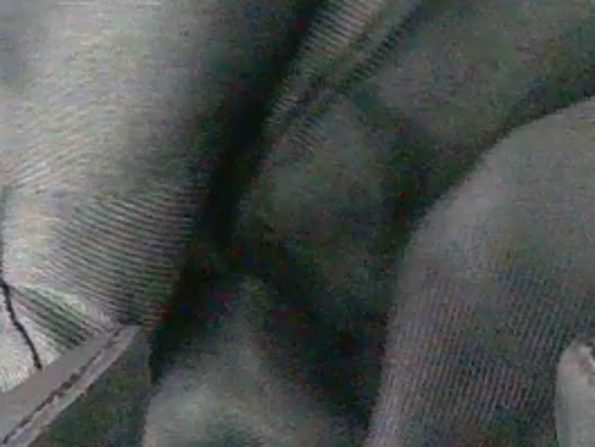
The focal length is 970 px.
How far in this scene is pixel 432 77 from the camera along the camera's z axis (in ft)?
0.496

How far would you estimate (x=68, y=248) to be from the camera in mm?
158

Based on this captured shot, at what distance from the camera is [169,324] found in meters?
0.164

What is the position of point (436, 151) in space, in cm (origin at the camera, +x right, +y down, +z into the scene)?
(2.3, -1.1, 15.5)

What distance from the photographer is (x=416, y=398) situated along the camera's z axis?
14.4 centimetres

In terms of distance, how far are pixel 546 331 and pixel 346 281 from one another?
38 millimetres

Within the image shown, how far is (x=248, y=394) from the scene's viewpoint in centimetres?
15.9

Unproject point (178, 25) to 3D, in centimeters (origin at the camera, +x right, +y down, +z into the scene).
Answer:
(-1.7, -2.9, 14.3)

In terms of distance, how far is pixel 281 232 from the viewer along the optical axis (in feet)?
0.548

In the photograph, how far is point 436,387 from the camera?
144 mm

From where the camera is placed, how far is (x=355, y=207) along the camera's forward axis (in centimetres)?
16.2

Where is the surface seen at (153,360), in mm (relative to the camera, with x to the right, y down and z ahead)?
(-23, 23, 162)

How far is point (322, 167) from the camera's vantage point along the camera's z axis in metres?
0.161
